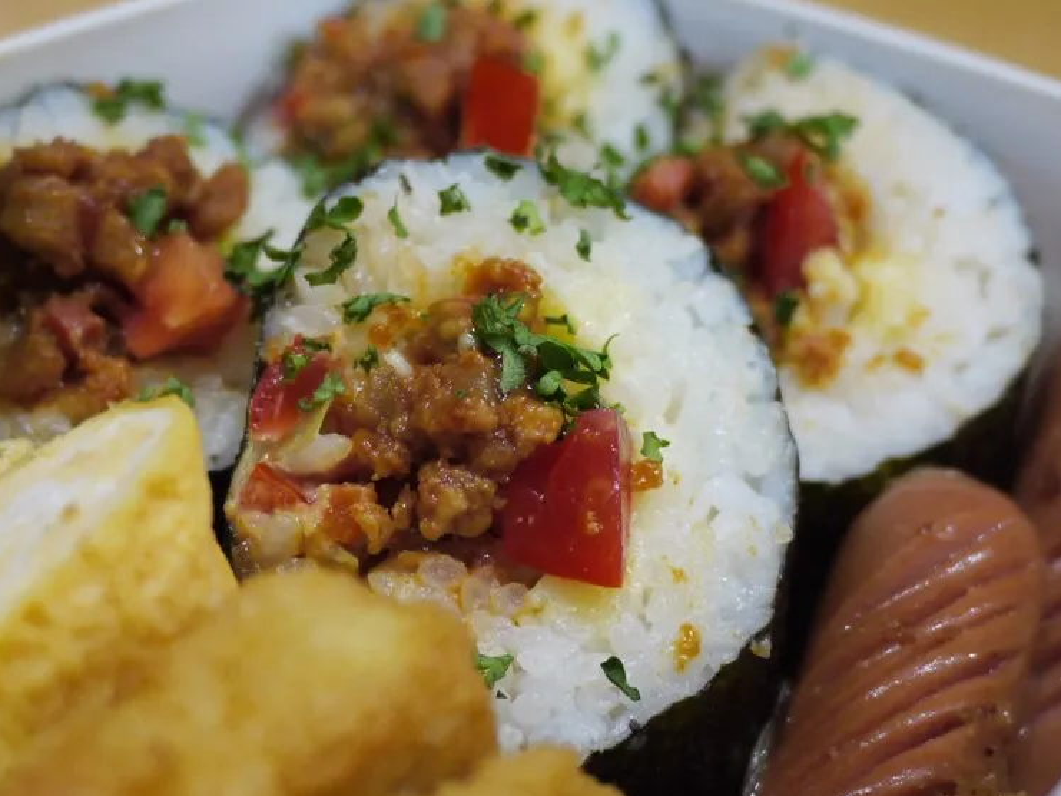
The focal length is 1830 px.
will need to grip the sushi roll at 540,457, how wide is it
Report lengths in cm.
4.5 cm
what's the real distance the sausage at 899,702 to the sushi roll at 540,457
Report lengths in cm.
3.5 cm
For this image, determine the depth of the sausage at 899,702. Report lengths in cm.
14.5 cm
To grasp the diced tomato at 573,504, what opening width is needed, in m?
0.010 m
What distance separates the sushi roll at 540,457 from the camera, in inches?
5.5 in
